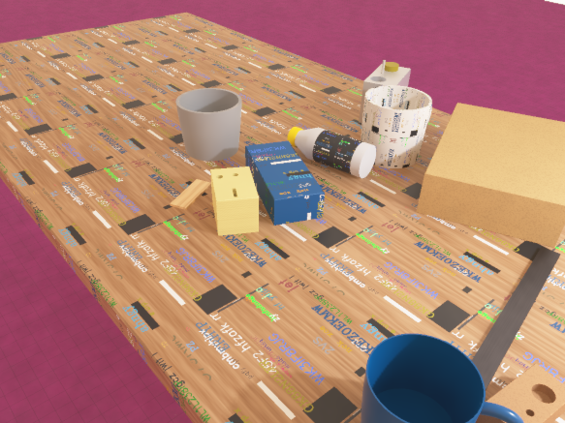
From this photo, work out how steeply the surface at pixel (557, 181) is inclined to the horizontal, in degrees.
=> 0°.
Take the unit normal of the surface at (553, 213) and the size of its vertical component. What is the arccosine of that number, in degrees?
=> 90°.
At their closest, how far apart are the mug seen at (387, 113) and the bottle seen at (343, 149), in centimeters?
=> 1.3cm.
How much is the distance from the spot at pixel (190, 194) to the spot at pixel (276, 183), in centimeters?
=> 12.6cm.
